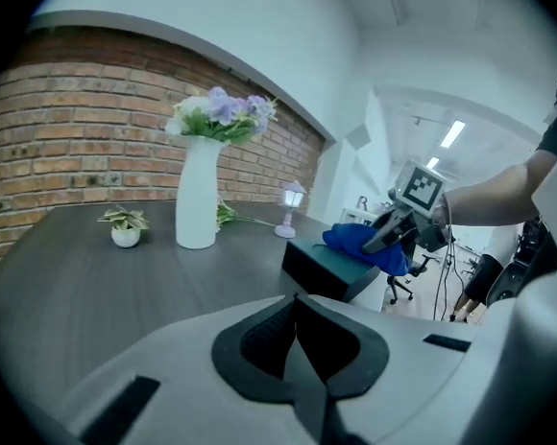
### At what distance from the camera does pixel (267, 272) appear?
~289 mm

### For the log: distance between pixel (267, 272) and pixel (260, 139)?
~800 mm

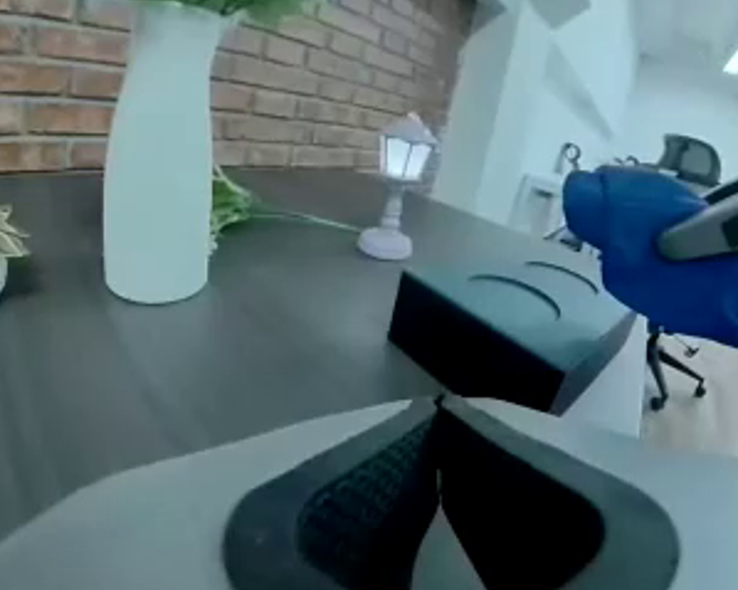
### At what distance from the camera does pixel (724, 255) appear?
~179 mm

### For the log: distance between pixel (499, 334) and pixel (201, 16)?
~312 mm

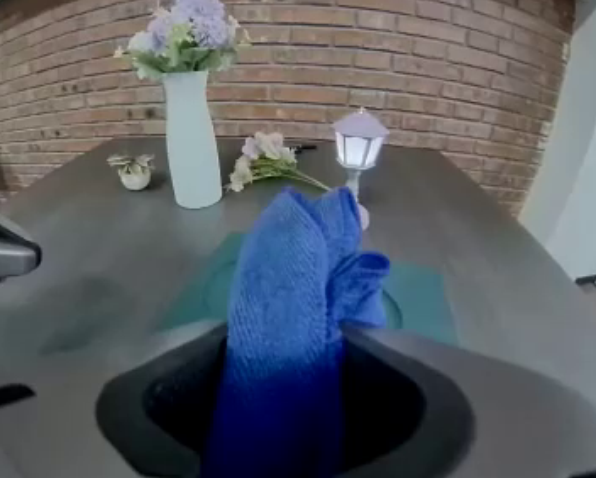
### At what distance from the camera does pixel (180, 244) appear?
~368 mm

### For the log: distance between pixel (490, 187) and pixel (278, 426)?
~1128 mm

